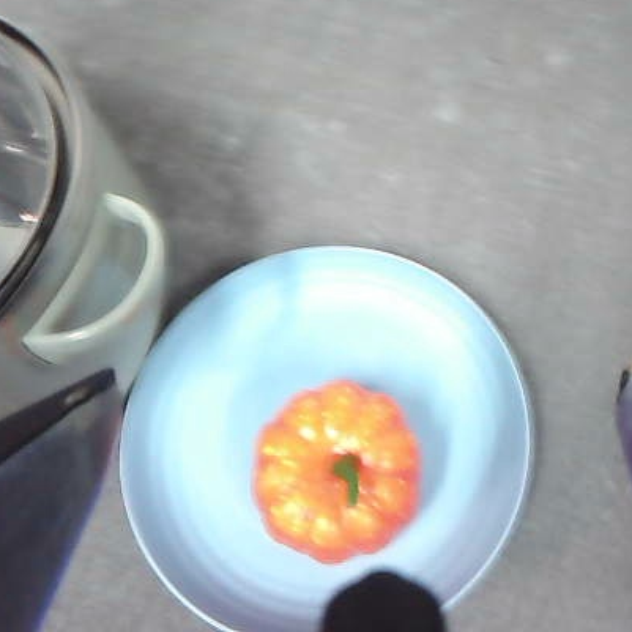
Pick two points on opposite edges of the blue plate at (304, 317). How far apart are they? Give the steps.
Actual span ≈ 20.1 cm
Opposite edges: (121, 471), (526, 401)
Apparent span = √((526 - 121)² + (471 - 401)²) = 411 px
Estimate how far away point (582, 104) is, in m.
0.471
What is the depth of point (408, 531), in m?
0.344
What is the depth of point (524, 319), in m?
0.401
